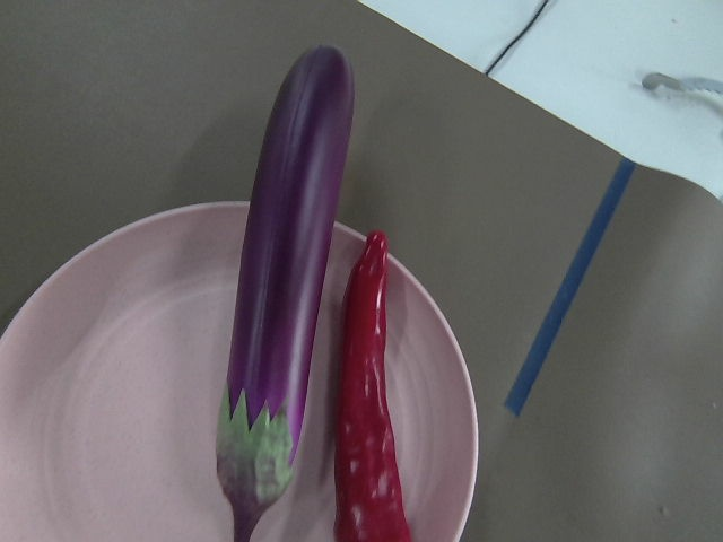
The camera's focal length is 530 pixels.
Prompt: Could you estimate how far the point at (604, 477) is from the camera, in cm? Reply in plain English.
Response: The point at (604, 477) is at a depth of 29.5 centimetres.

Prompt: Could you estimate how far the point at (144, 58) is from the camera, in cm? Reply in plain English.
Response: The point at (144, 58) is at a depth of 32.4 centimetres.

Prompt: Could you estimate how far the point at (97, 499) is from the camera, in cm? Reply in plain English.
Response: The point at (97, 499) is at a depth of 23.6 centimetres.

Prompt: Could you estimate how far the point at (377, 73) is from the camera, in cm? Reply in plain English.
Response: The point at (377, 73) is at a depth of 34.7 centimetres.

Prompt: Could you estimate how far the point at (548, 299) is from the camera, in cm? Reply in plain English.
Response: The point at (548, 299) is at a depth of 32.1 centimetres.

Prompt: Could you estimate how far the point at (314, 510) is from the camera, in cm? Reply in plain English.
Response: The point at (314, 510) is at a depth of 25.6 centimetres.

